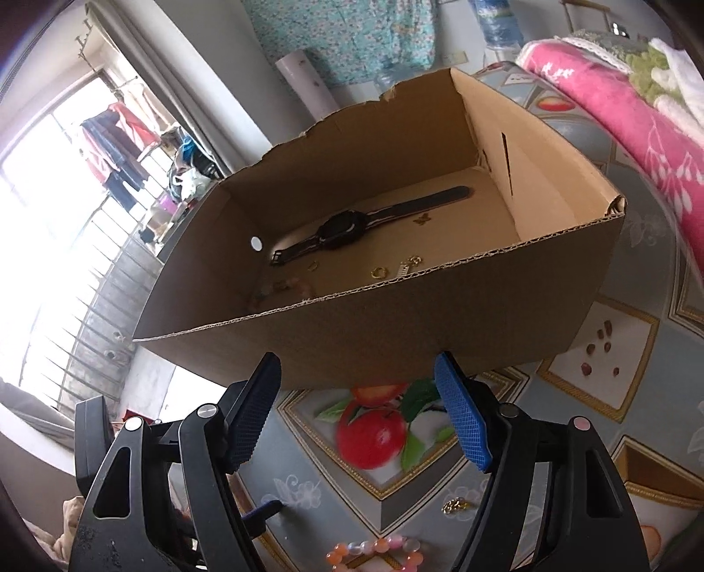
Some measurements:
Which one is farther, camera-wise: pixel (426, 246) or pixel (288, 269)?

pixel (288, 269)

the camera and pixel (309, 482) more than 280 mm apart? Write 1 for yes and 0 for no.

0

Q: distance between pixel (176, 418) and pixel (309, 482)? I need it in millimetres. A rough figure will do.

230

Pixel (272, 173) is how far from pixel (288, 269)? I need it in millimetres. A rough figure will do.

111

Tell me the distance from the viewpoint to pixel (176, 418). I need it in millimetres. A rough figure will do.

262

